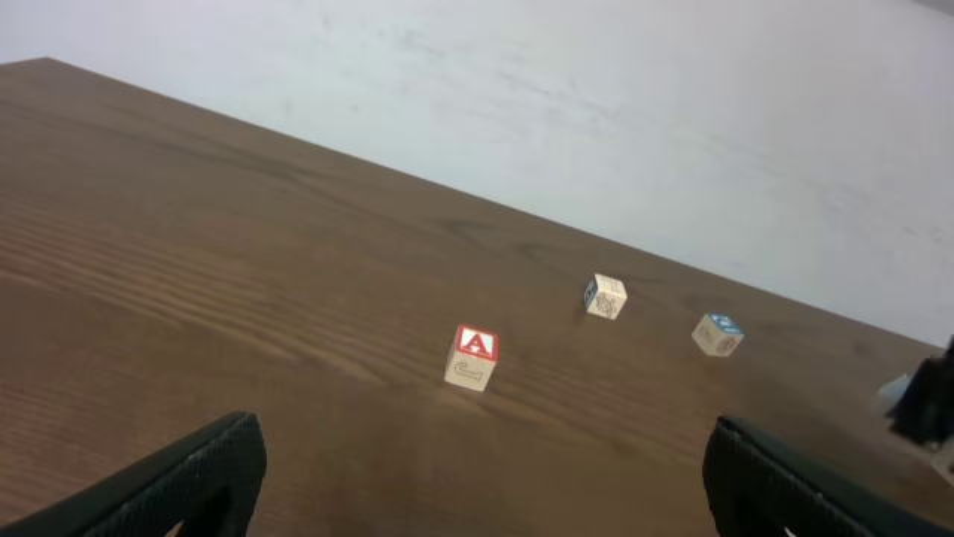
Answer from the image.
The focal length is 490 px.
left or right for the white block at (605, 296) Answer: Looks like right.
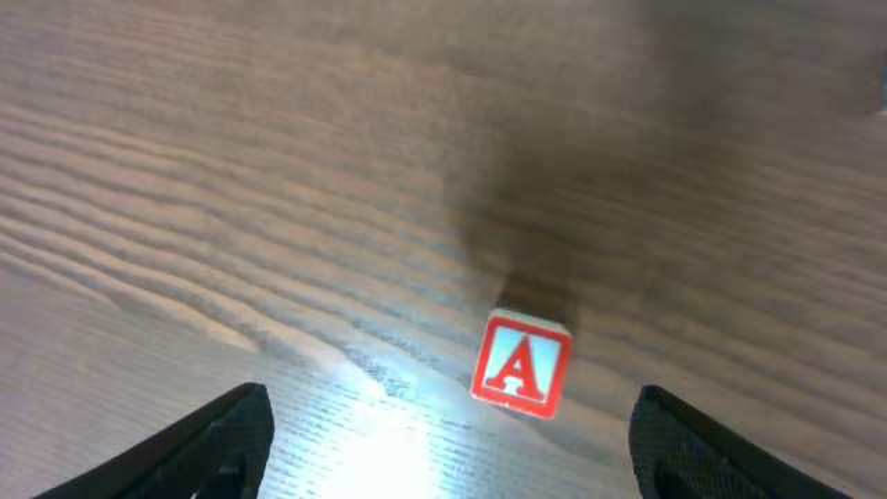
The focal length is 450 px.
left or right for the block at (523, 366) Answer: Looks like right.
